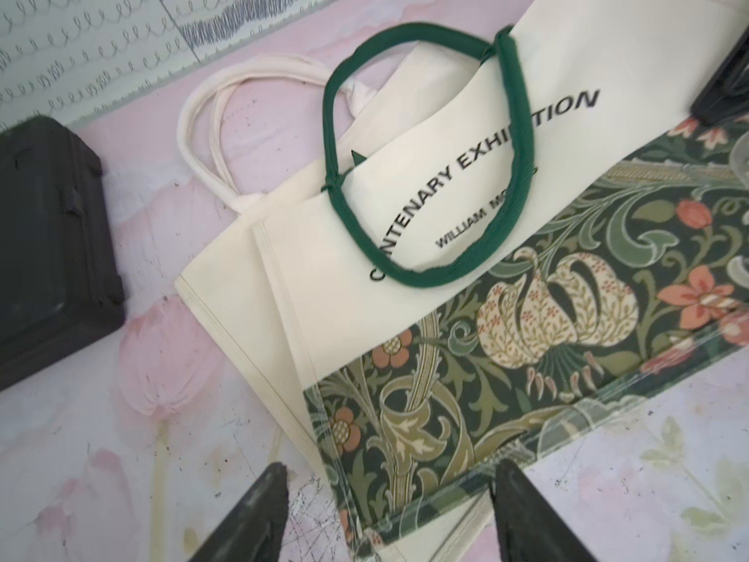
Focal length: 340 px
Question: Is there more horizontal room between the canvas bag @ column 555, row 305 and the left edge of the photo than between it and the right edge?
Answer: yes

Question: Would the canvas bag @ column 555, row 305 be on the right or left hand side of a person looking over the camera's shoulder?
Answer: right

